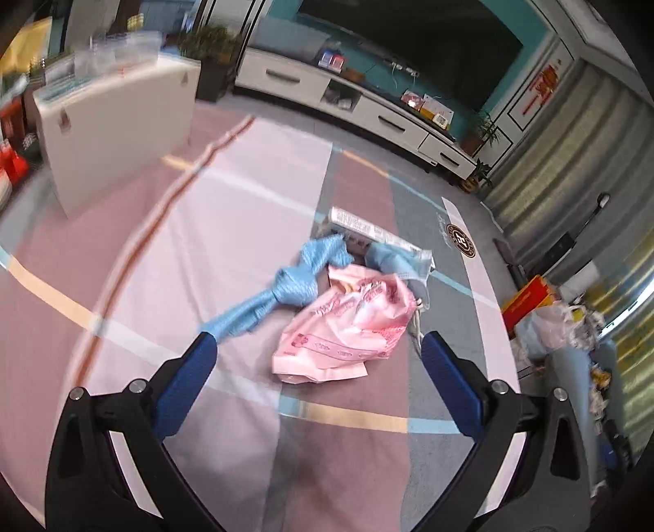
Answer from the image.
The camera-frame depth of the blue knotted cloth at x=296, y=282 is 0.191 m.
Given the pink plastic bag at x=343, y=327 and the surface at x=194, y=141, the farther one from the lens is the surface at x=194, y=141.
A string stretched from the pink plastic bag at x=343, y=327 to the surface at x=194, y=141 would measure 0.305 m.
